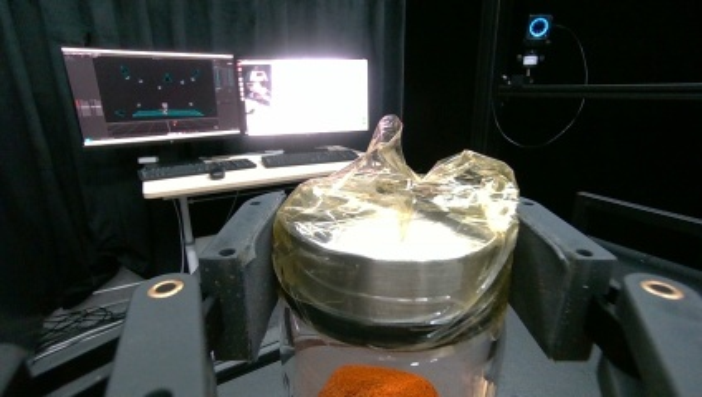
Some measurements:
The range from the camera to the white side table located at (189, 186) is 1.35 m.
The spot at pixel (305, 38) has a depth from the camera of 1.95 m.
Taking depth into account, the white side table located at (189, 186) and the spot at pixel (451, 351) are 1.42 m apart.
Depth-wise, of the spot at pixel (131, 151) and the spot at pixel (567, 275), the nearer is the spot at pixel (567, 275).
